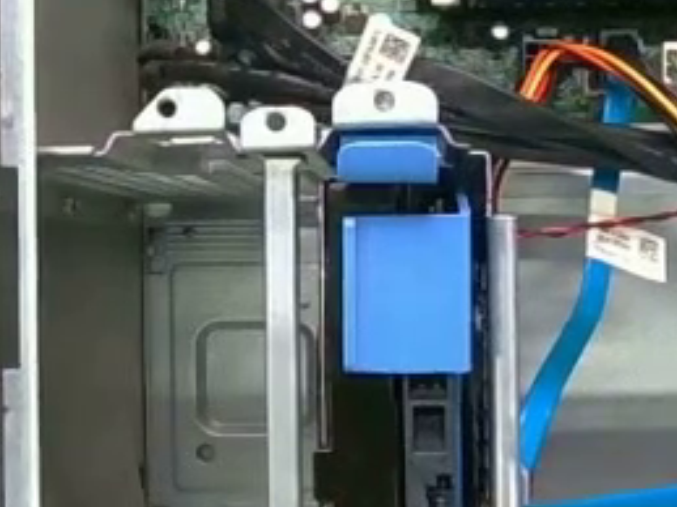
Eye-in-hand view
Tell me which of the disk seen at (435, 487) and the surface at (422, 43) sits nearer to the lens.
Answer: the disk seen at (435, 487)
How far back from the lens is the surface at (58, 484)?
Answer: 0.232 meters
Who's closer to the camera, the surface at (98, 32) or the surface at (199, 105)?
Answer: the surface at (199, 105)
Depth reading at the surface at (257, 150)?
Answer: 0.176 meters
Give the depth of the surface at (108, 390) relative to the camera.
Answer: 0.286 meters
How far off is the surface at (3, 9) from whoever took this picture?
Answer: 0.167 meters
